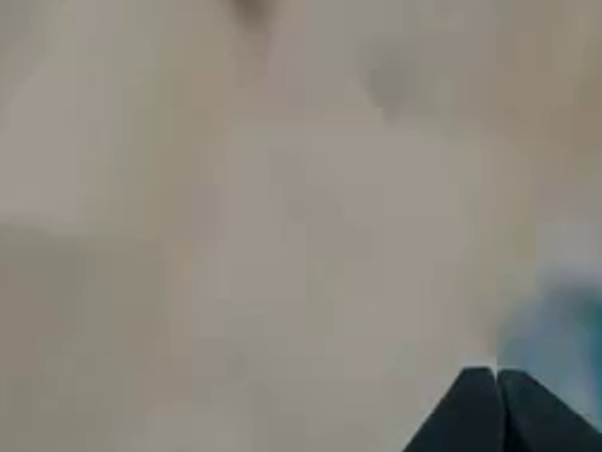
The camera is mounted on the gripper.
What is the depth value of point (166, 101) (centimetres)? A rough figure will do. Answer in a sentence. -> It's 17 centimeters away.
25 centimeters — is point (517, 197) closer than that to the camera? -> yes
between point (524, 75) and point (280, 355) which is further from camera
Tell me briefly. -> Point (524, 75), I'd say.
Find the depth of point (175, 199). In centimetres, please. A rough figure will do. Answer in a sentence. -> Point (175, 199) sits about 16 centimeters away.
Does point (15, 175) lie beyond 28 centimeters of the camera? -> no
Along the viewing direction, how far away is point (185, 151) (centimetres)? A rough figure will do. Tell me briefly. -> Approximately 17 centimeters.
If I drew a straight line from point (517, 197) to point (166, 101), how long would it be (centimetres)? A rough figure will do. Tell me briefly. -> 8 centimeters
Determine the distance from point (280, 355) to point (15, 175). In centimetres, please. A rough figure will do. Tell me briefly. -> About 7 centimeters apart.
